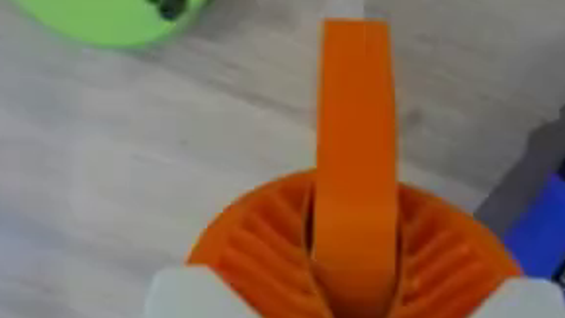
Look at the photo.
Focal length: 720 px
Is the point at 61,121 more than 610 millimeters from where the picture was taken? (Y/N) N.
Need the farther of the point at 562,41 and the point at 116,213 from the camera. The point at 116,213.
What distance is the point at 83,299 from the camera at? 381 millimeters.
hey which is further back, the point at 450,30 or the point at 126,281 The point at 126,281.
Looking at this photo, what's the depth of the point at 511,213? 342 millimeters.
